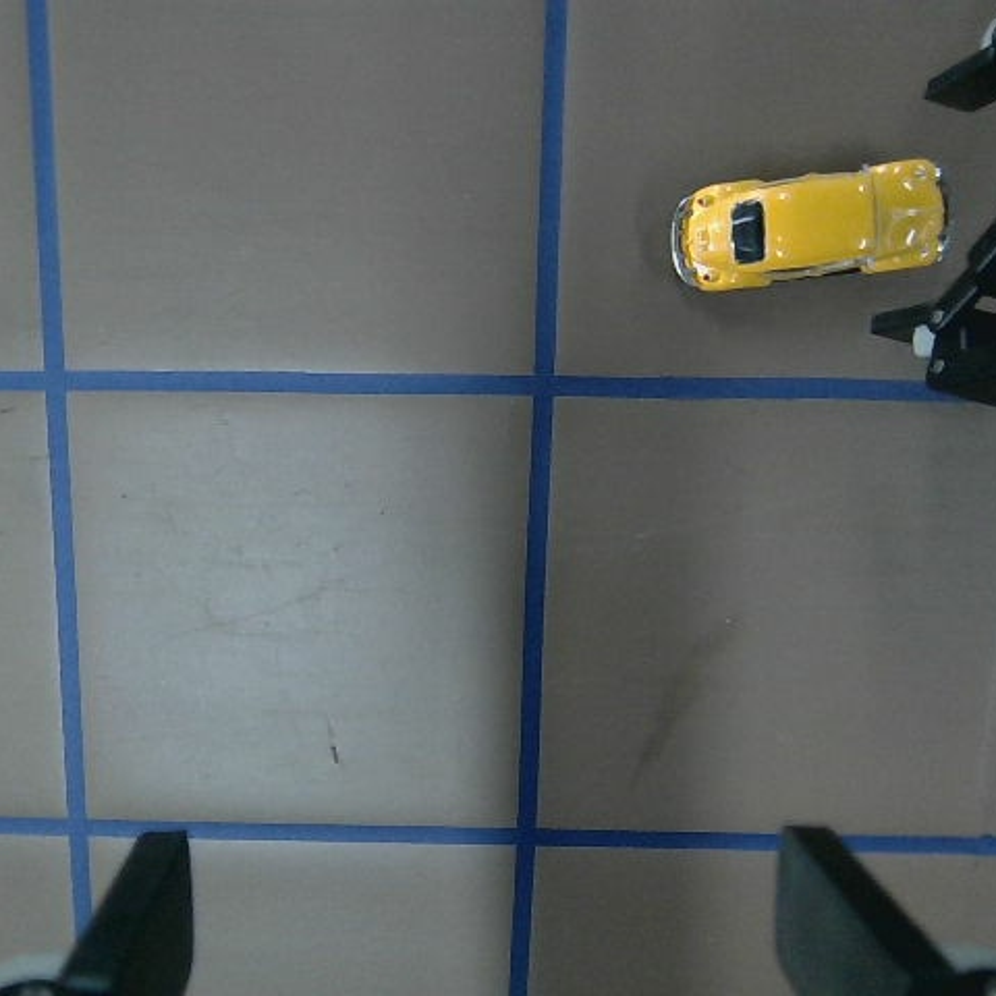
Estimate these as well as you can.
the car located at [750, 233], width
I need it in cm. 4.1
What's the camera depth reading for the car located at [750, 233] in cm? 40.2
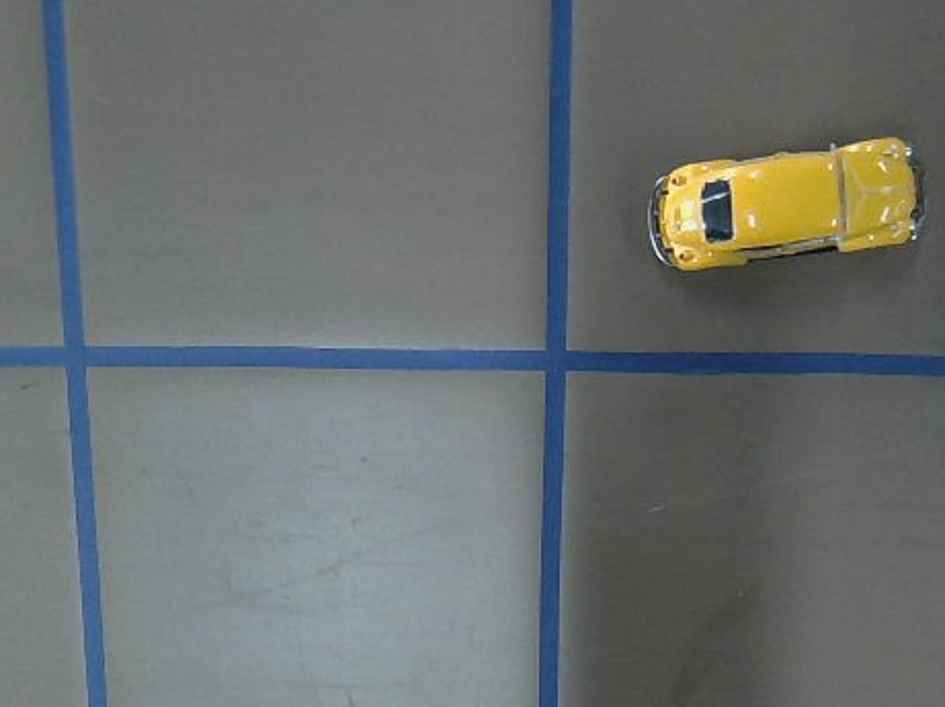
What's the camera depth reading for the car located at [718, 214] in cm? 42.0
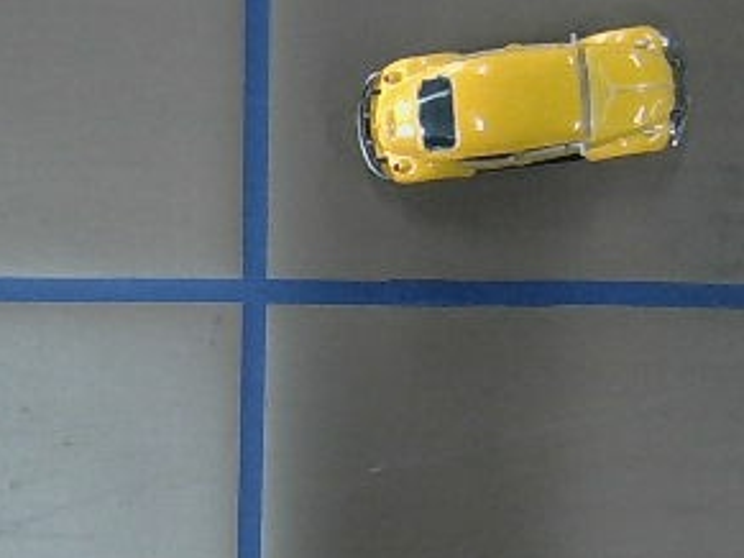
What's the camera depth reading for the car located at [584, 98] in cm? 42.7
